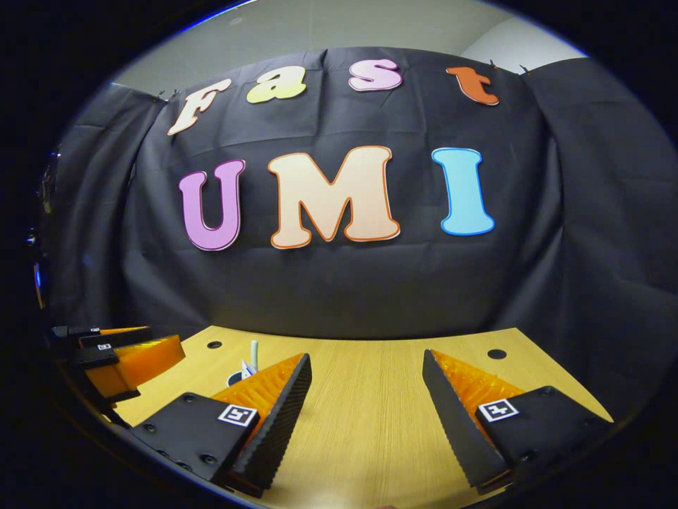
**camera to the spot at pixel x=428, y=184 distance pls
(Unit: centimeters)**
~61.4 centimeters

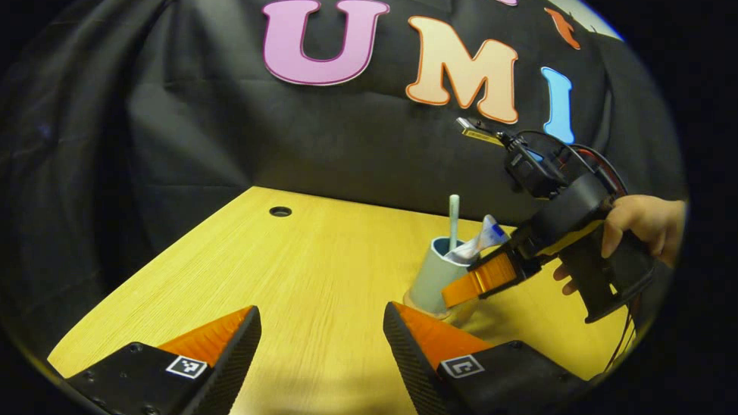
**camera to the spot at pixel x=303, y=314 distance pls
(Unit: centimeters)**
~26.9 centimeters

